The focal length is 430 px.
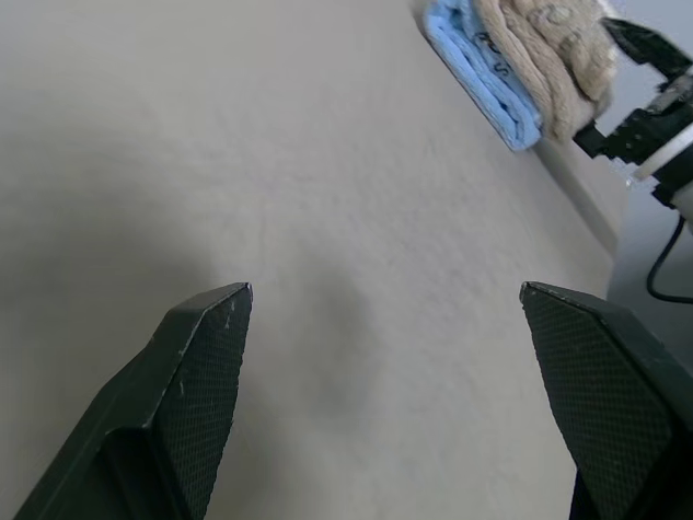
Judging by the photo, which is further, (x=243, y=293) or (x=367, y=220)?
(x=367, y=220)

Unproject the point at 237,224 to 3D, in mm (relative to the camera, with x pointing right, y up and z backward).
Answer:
(-37, 12, -144)

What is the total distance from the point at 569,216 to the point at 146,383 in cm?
37.1

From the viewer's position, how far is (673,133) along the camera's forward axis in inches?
11.68

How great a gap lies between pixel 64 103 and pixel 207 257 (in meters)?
0.07

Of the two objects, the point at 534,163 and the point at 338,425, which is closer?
the point at 338,425

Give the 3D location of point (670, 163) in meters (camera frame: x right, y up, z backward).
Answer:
(0.230, 0.069, -0.303)

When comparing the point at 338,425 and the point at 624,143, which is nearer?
the point at 338,425

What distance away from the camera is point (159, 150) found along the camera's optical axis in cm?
14.4

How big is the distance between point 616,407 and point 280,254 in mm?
106

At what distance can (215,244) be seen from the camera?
135 mm

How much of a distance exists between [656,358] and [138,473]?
7.7 centimetres

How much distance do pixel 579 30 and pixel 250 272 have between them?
1.124ft

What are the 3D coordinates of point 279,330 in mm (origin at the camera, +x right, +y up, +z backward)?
(-20, -21, -132)

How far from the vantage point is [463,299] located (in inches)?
7.97

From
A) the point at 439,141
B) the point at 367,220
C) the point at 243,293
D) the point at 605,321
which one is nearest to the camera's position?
the point at 605,321

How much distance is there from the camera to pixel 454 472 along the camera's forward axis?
14.9 centimetres

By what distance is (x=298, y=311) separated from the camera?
140 millimetres

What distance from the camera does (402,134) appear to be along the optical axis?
0.810ft

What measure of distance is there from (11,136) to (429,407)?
0.15m

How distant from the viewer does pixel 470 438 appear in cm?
16.1

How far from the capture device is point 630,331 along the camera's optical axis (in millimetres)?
70

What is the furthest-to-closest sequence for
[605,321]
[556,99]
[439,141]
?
[556,99], [439,141], [605,321]
